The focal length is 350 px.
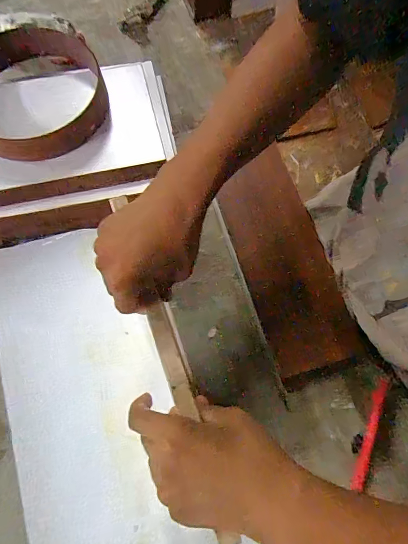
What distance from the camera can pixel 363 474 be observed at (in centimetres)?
38.2

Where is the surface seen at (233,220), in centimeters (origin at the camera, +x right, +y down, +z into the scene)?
(4.2, -7.2, 49.7)

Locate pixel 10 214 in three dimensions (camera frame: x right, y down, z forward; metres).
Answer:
(-0.254, -0.074, 0.468)

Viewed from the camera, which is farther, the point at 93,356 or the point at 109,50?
the point at 109,50

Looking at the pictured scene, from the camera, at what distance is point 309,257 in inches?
18.86

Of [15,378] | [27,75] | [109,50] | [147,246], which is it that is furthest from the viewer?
[109,50]

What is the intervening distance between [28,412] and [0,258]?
18.9 cm

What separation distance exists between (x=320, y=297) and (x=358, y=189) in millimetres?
155

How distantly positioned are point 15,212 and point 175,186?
0.892 feet

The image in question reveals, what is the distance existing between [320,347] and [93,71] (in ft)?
1.684

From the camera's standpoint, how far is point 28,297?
1.459 ft

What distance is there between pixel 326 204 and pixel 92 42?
0.466 meters

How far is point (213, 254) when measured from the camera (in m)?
0.499

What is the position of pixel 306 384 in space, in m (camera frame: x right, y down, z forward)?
(0.129, 0.141, 0.440)

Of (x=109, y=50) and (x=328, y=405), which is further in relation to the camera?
(x=109, y=50)

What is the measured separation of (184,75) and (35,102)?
0.835 feet

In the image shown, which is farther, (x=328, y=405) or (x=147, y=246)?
(x=328, y=405)

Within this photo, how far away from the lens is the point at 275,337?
457 mm

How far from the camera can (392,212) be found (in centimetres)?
30.4

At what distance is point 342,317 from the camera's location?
448 millimetres

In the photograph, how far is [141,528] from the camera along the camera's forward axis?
38.1 centimetres

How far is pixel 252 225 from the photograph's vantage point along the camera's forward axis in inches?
19.66

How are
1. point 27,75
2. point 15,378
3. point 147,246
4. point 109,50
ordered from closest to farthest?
point 147,246 < point 15,378 < point 27,75 < point 109,50
